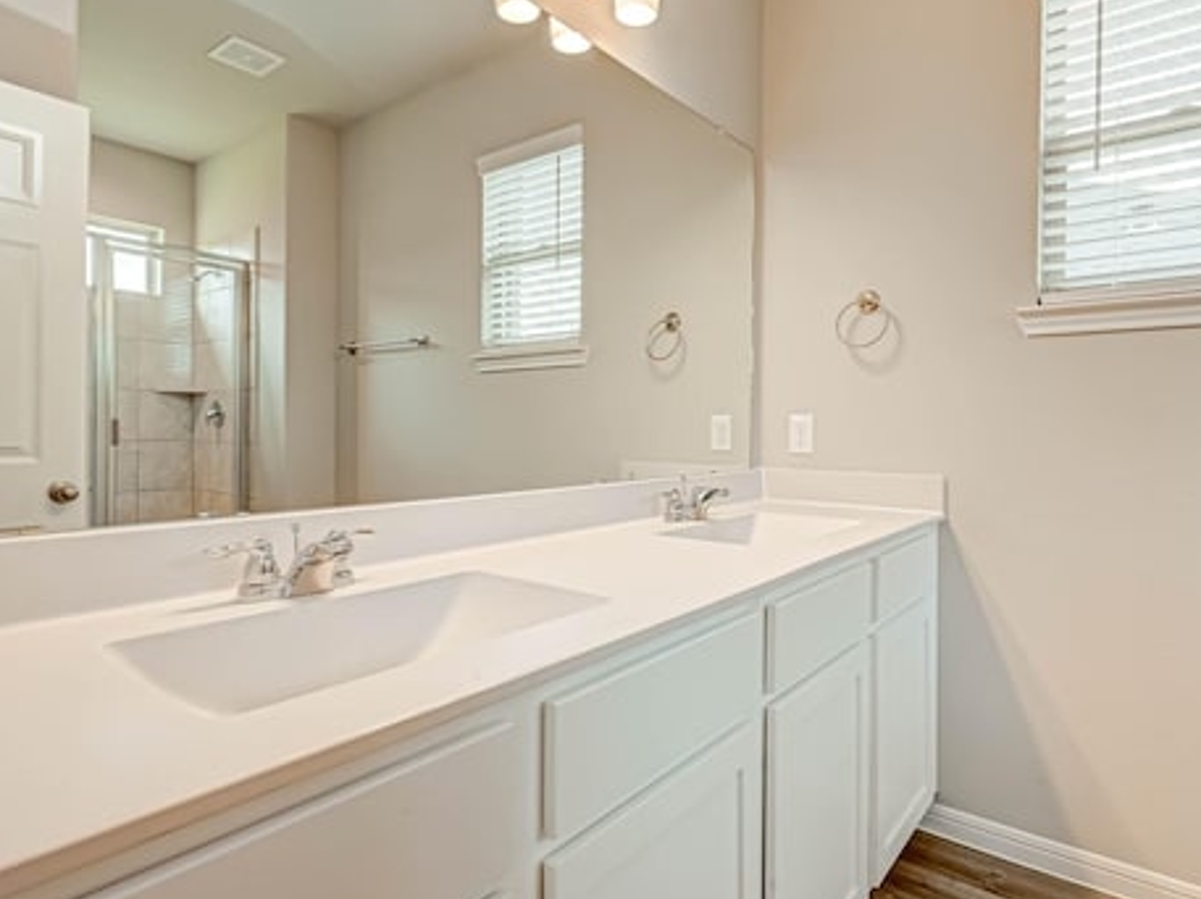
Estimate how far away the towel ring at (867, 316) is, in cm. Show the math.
Opposite edges: (840, 342), (884, 304)
Real size: about 16.0 cm
Size in pixels = sqrt((884 - 840)^2 + (342 - 304)^2) = 58 px
Focal length: about 740 px
Distance = focal length * real size / size in pixels = 740 * 16.0 / 58 = 204.1 cm
